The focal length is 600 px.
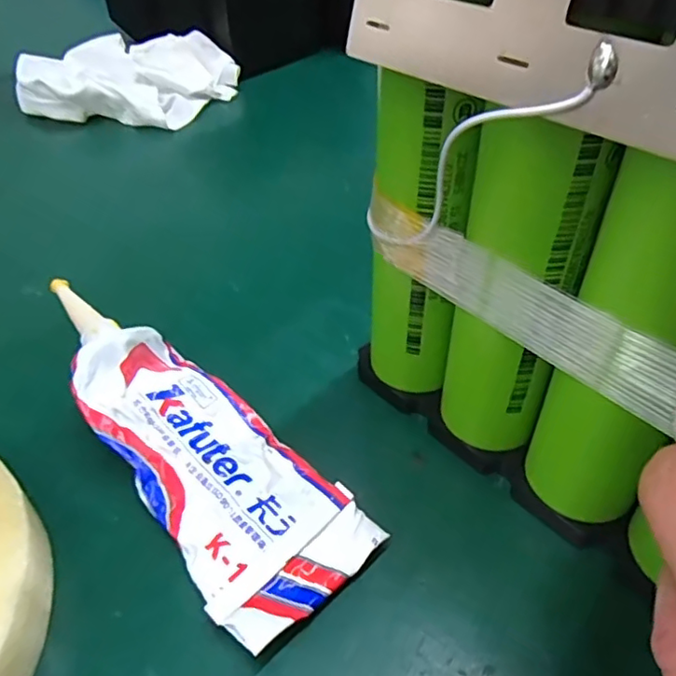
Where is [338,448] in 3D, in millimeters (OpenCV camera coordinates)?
(0, 37, 201)

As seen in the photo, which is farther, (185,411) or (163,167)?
(163,167)

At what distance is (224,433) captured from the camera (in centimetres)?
19.6

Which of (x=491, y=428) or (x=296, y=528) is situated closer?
(x=296, y=528)

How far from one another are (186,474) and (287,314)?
84 millimetres

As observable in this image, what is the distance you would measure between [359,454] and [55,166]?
307 mm

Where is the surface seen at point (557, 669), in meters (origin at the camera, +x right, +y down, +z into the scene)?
(0.055, 0.083, 0.149)

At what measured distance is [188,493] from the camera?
183 millimetres

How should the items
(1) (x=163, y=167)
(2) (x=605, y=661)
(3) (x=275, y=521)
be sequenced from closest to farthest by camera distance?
(2) (x=605, y=661), (3) (x=275, y=521), (1) (x=163, y=167)

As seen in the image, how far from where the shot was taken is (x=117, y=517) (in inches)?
7.25

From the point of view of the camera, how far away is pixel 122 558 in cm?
17.4

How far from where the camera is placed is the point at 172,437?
0.641 ft

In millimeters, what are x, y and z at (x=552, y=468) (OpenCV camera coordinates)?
(66, 40, 183)

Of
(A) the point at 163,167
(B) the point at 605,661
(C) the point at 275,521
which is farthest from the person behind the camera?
(A) the point at 163,167

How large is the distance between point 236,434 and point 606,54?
14.6 centimetres

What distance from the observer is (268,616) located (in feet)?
0.51

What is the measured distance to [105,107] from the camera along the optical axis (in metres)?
0.39

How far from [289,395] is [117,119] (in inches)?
10.70

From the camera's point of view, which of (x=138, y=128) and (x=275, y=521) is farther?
(x=138, y=128)

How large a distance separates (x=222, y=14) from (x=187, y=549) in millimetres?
383

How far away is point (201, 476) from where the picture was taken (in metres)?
0.19

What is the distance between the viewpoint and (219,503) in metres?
0.18

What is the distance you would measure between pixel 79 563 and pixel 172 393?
0.193 ft
